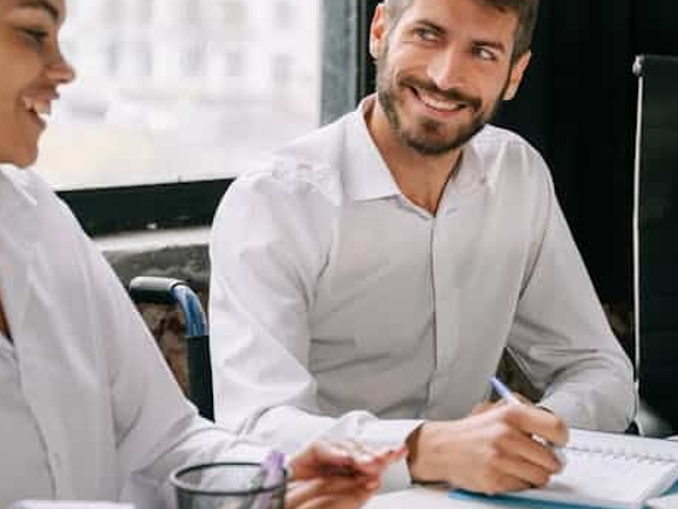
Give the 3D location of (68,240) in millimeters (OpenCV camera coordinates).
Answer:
(-273, -14, 1655)

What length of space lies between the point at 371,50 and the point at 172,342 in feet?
1.83

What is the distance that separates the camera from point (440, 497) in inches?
63.0

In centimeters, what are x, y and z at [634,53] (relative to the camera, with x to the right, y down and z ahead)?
(55, -37, 304)

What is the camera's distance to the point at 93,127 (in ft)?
8.62

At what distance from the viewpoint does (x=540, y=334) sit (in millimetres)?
2357

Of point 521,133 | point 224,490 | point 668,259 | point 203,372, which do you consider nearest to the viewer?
point 224,490

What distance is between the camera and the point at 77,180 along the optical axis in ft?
8.62

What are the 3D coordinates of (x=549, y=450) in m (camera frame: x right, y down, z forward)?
(0.21, 0.19, 1.59)

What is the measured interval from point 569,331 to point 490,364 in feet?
0.41

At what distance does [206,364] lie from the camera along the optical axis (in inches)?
80.0

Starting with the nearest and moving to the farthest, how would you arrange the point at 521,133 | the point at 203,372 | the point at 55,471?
the point at 55,471 → the point at 203,372 → the point at 521,133

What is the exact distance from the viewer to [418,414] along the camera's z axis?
2.28m

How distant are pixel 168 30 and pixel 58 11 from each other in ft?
3.80

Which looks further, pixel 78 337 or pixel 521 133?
pixel 521 133

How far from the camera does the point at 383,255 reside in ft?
7.25

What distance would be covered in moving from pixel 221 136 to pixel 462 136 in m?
0.70

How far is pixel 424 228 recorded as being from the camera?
223 cm

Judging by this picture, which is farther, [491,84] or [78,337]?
[491,84]

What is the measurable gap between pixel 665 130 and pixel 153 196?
0.84 meters

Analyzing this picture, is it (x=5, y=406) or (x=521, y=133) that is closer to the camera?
(x=5, y=406)

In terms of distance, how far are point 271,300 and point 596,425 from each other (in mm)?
478

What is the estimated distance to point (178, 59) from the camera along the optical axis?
2701mm
